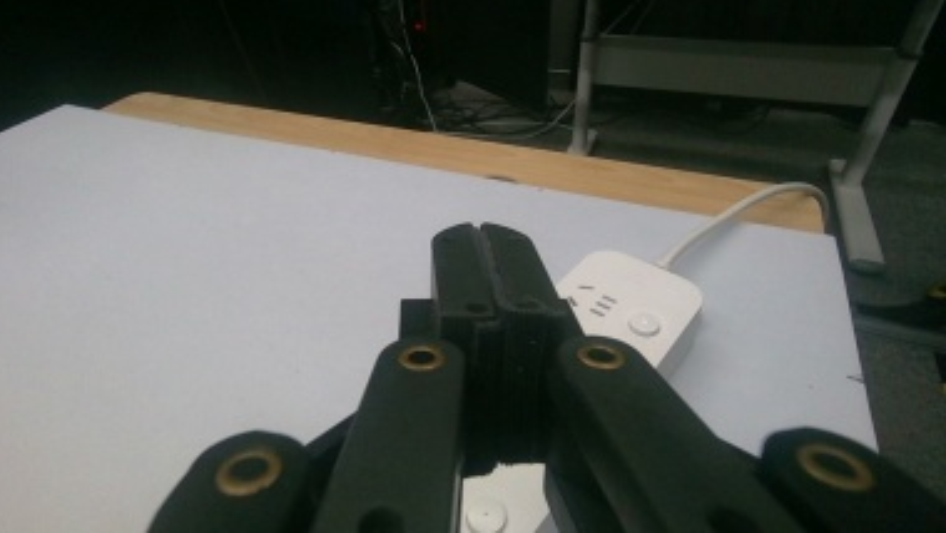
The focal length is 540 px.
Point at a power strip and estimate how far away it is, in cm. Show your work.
Location: (636, 302)
Edge pixels: (570, 271), (691, 336)
Apparent size = √((691 − 570)² + (336 − 271)²) = 137 px
Physical size ≈ 6.9 cm
Depth = focal length × physical size / apparent size = 540 × 6.9 / 137 = 27.2 cm
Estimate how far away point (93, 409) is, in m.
0.289
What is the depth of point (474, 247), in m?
0.101
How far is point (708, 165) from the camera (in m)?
1.670
